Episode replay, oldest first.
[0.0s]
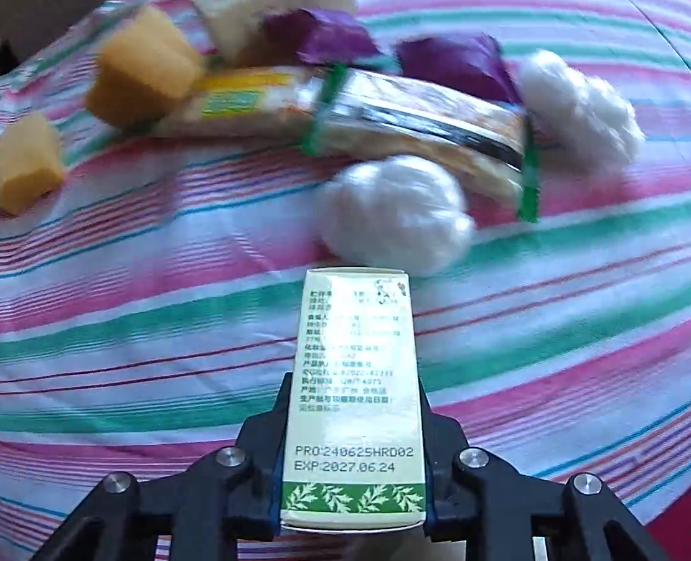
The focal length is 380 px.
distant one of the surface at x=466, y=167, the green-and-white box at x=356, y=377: the surface at x=466, y=167
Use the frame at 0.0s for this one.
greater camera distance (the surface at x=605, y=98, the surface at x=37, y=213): the surface at x=37, y=213
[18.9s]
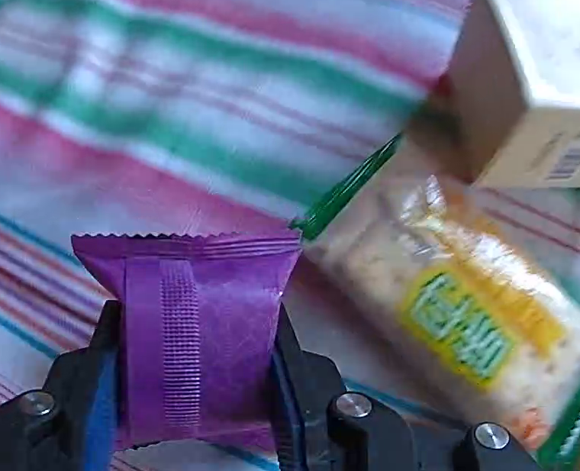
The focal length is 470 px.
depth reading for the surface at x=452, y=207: 0.132m
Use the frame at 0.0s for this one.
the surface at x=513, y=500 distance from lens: 0.061m
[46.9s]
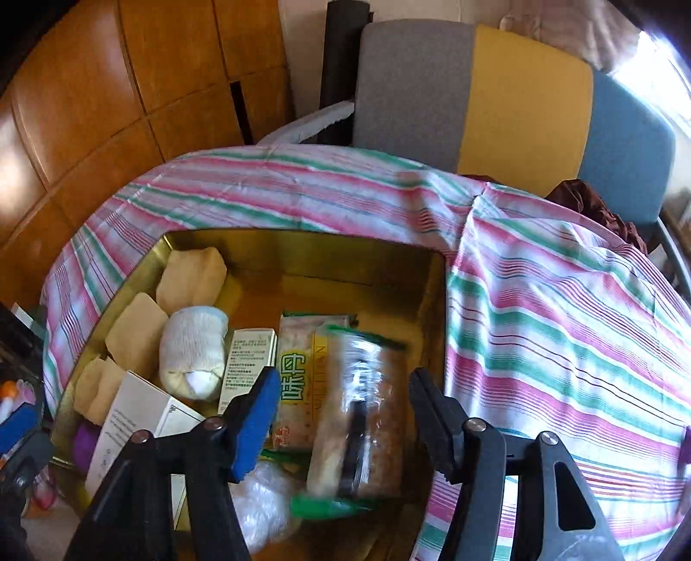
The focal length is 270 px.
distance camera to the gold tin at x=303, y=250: 0.210m
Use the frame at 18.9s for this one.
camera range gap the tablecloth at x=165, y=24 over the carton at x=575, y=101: 0.063m
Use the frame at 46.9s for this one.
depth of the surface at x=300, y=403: 0.148m
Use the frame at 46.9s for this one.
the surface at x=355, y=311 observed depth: 0.211m
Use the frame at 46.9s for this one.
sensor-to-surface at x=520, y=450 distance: 0.061m
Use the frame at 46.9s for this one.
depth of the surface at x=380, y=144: 0.785m
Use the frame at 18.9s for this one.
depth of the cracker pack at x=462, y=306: 0.120m
